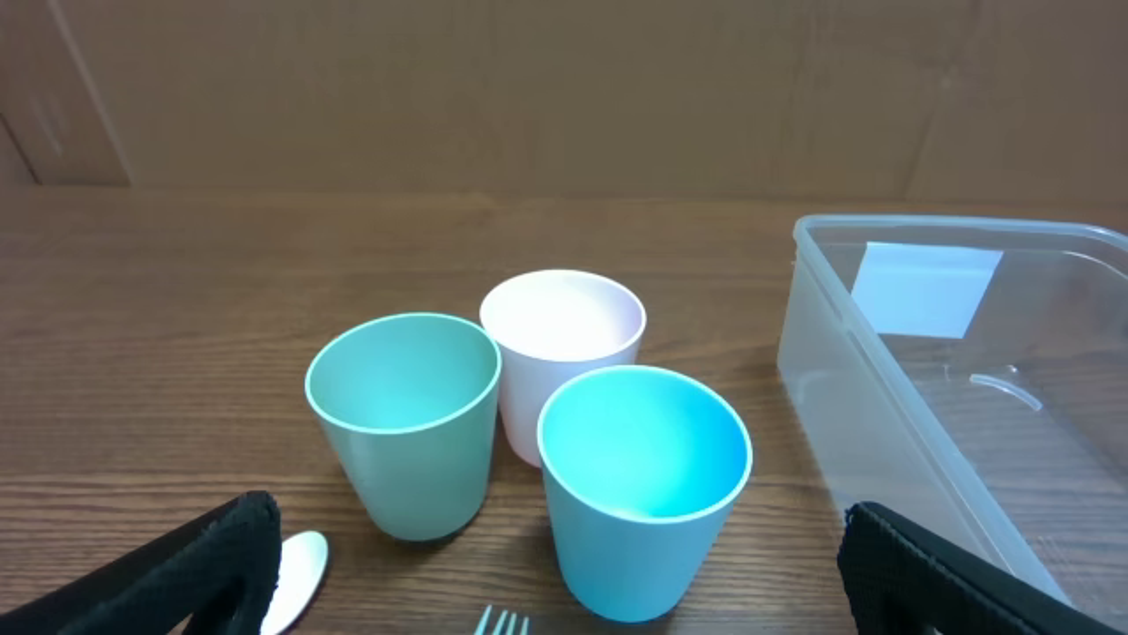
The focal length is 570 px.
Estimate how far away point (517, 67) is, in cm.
52.0
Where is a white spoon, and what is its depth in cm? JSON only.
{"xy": [307, 545], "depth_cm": 25.2}
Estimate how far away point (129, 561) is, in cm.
6.9
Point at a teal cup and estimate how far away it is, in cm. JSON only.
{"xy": [400, 378], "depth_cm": 27.7}
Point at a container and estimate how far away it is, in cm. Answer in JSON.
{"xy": [954, 344], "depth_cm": 36.6}
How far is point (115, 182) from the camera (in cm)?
57.7
